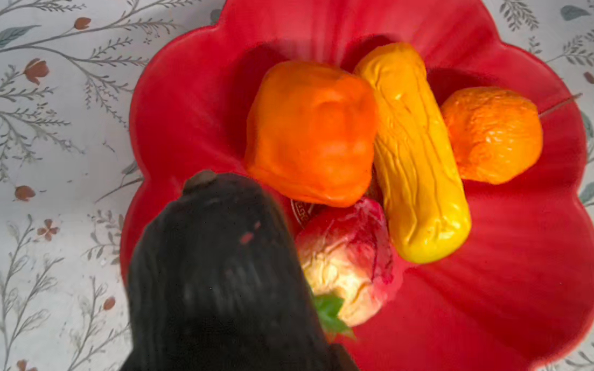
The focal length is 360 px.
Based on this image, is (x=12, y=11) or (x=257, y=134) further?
(x=12, y=11)

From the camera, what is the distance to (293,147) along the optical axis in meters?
0.174

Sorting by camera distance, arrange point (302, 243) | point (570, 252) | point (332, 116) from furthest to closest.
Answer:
point (570, 252) → point (302, 243) → point (332, 116)

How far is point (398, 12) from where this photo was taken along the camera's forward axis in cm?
22.7

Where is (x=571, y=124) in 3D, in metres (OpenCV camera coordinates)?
(0.148, -0.033, 0.226)

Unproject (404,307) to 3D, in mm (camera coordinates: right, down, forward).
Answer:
(62, 68, 238)

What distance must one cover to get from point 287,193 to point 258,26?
92 millimetres

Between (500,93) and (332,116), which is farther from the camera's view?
(500,93)

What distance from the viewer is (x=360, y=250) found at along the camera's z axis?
193 mm

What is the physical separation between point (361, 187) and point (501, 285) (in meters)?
0.108

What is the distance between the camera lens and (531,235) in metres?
0.233

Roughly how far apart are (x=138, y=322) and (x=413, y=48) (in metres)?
0.204

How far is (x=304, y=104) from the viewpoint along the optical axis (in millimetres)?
171

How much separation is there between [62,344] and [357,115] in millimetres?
202

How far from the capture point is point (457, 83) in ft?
0.785

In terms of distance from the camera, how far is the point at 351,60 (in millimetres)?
242

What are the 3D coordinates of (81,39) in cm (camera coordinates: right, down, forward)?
(-14.3, -9.0, 21.4)

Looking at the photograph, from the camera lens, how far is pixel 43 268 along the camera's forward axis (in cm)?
19.7

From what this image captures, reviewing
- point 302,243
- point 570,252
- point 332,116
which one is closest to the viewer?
point 332,116

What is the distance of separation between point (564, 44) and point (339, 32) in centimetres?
17.9

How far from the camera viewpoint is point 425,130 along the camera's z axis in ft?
0.683

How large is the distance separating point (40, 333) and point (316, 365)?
19.7cm
